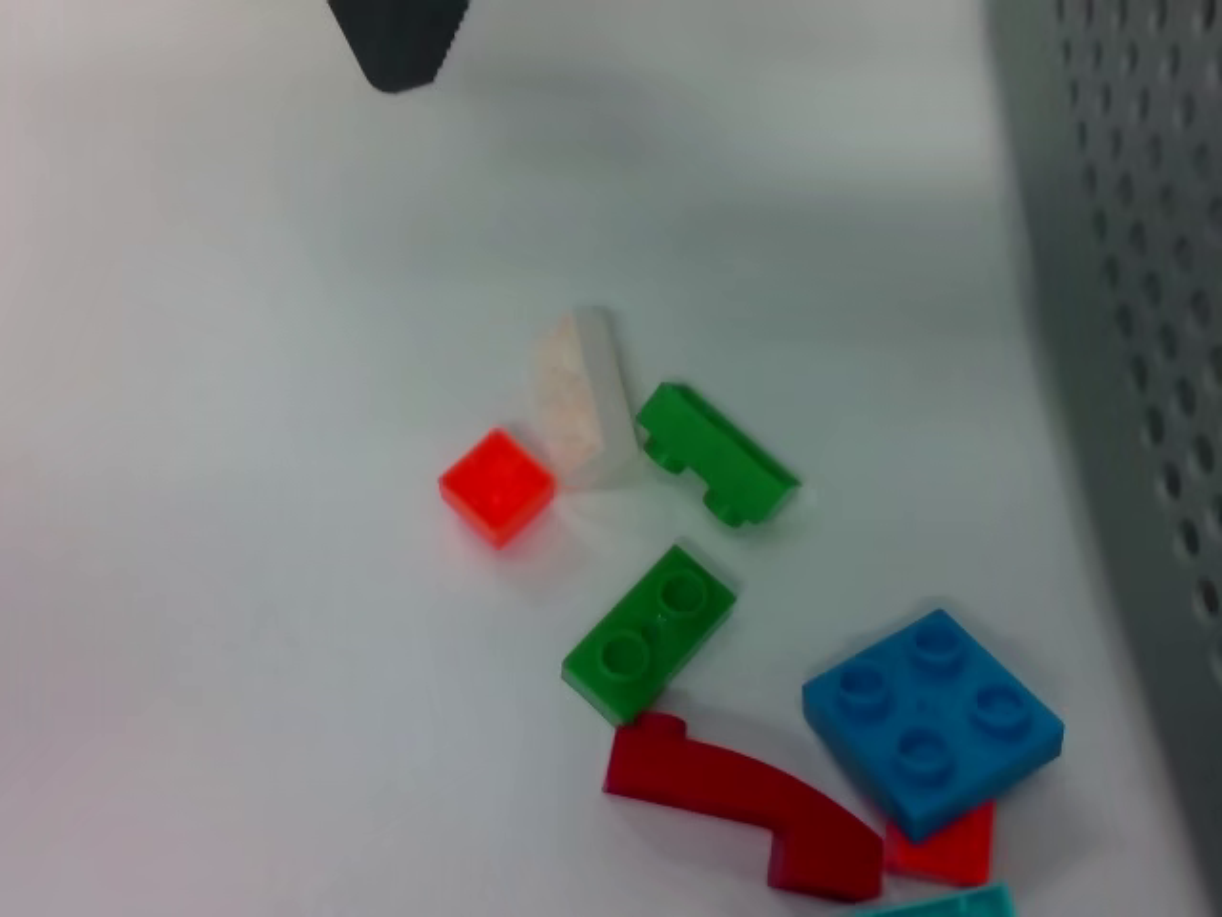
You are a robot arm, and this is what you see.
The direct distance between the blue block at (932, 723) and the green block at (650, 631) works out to 0.051 meters.
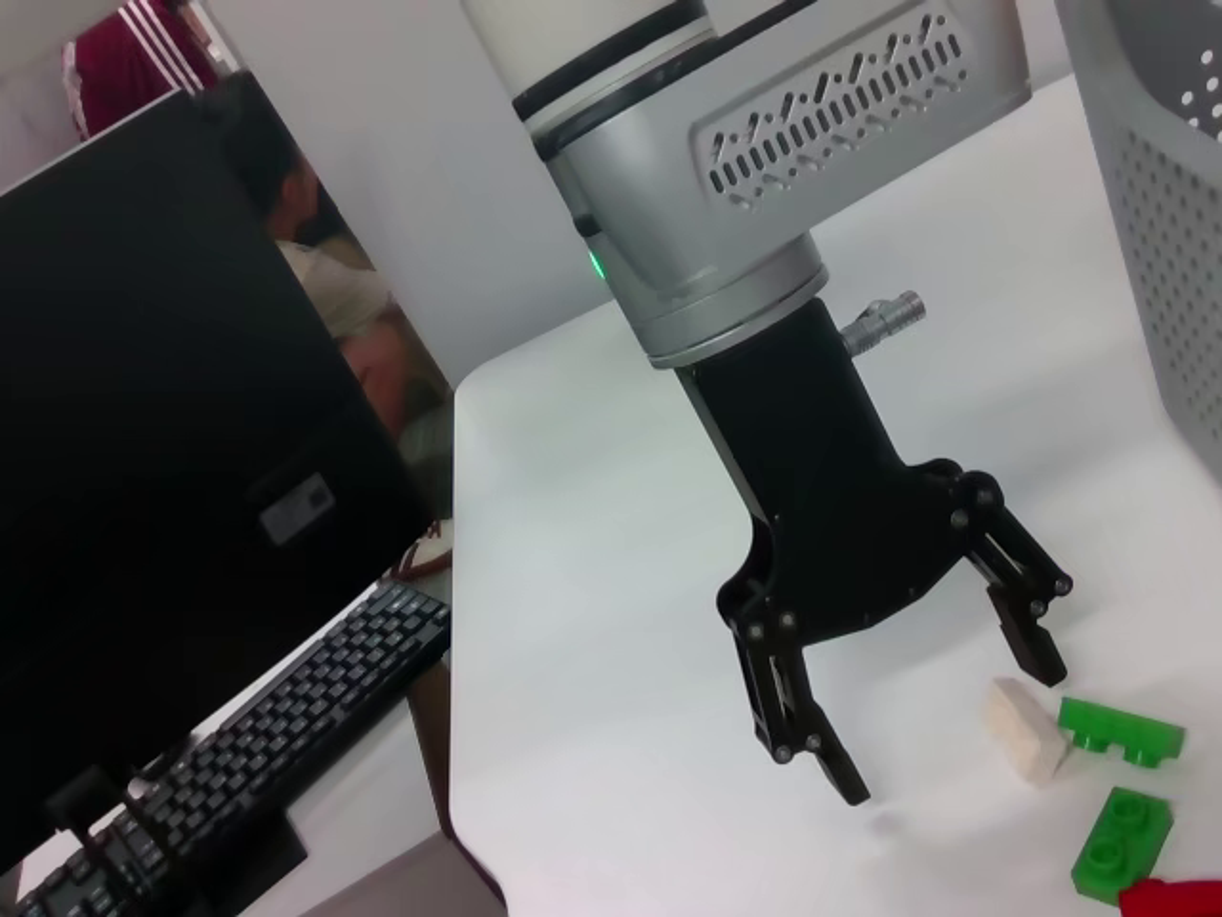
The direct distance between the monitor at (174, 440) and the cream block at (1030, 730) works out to 0.533 meters.
